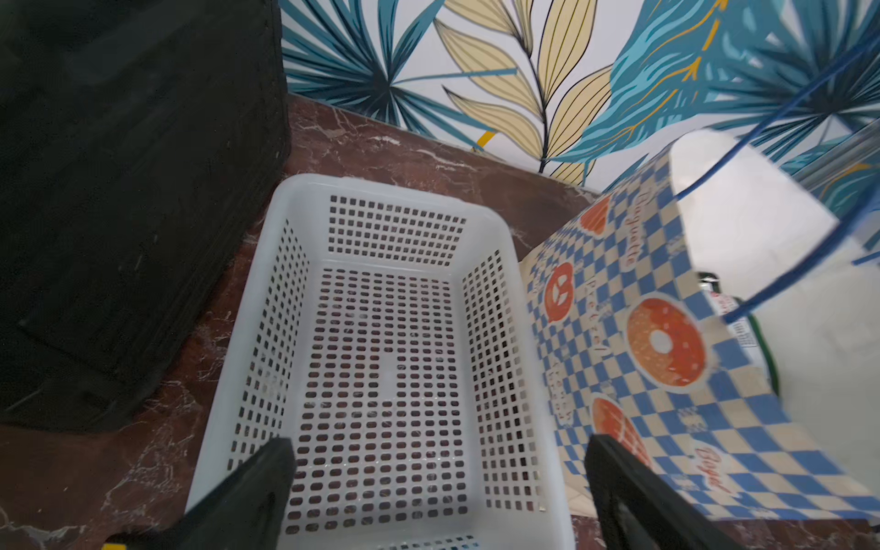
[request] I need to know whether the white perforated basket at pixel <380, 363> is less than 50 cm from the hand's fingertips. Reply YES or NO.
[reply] YES
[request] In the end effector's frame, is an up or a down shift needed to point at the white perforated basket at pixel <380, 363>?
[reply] down
